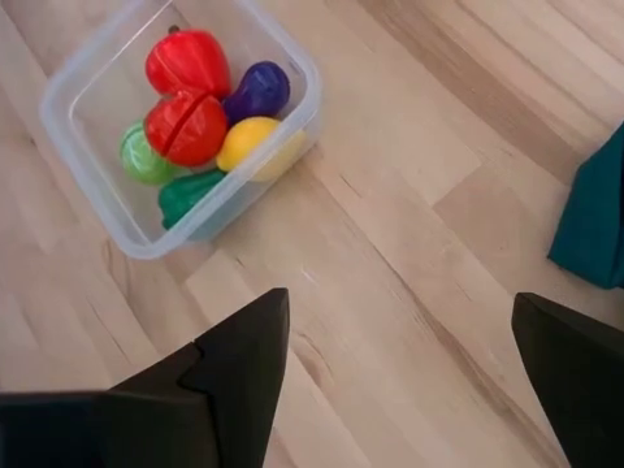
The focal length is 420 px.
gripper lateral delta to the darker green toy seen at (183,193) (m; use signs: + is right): -0.13
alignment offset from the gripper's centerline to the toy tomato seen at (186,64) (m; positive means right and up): -0.13, 0.07
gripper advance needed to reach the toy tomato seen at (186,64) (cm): 22
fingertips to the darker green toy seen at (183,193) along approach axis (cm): 19
